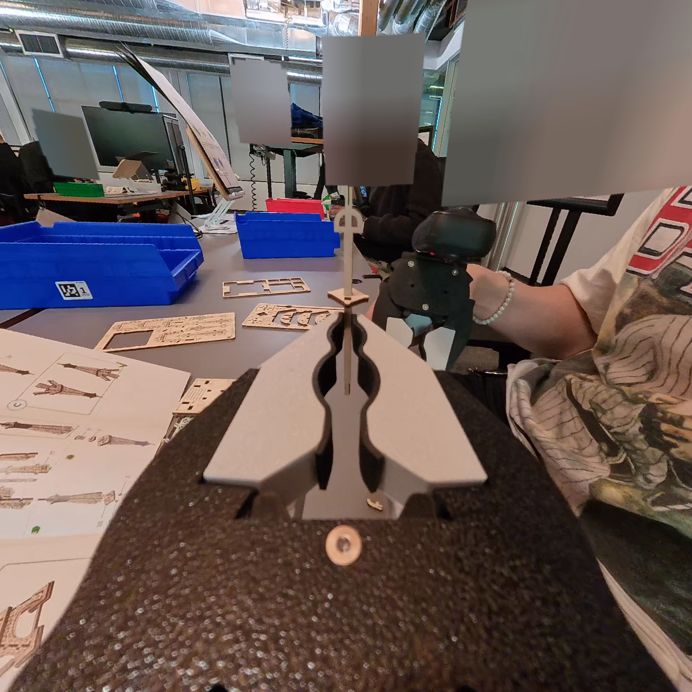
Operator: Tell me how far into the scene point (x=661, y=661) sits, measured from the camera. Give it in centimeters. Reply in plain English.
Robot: From the viewpoint of this photo, point (x=661, y=661) is 19.9 centimeters away.
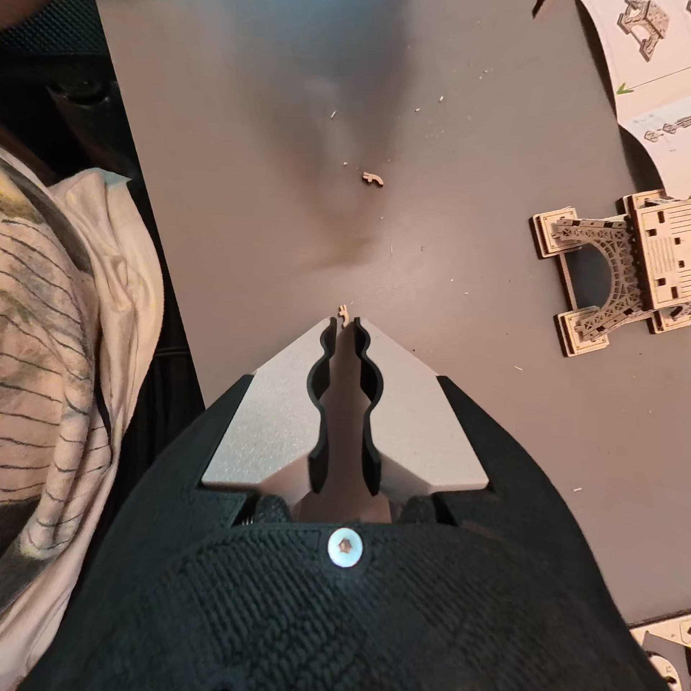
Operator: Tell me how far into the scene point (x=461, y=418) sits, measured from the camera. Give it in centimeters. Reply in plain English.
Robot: From the viewpoint of this photo, point (x=461, y=418) is 7.9 centimeters away.
